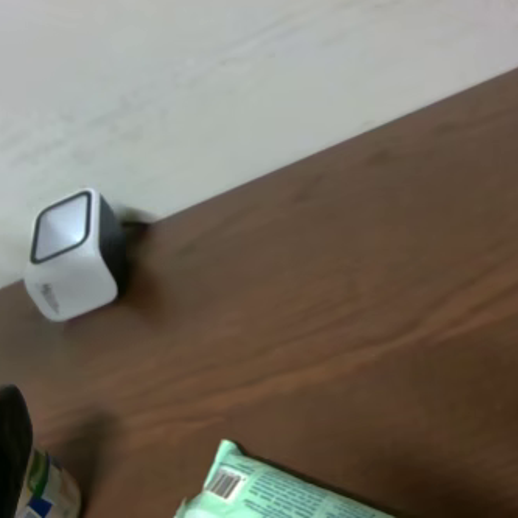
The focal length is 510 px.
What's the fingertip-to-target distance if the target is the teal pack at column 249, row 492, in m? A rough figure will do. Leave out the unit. 0.18
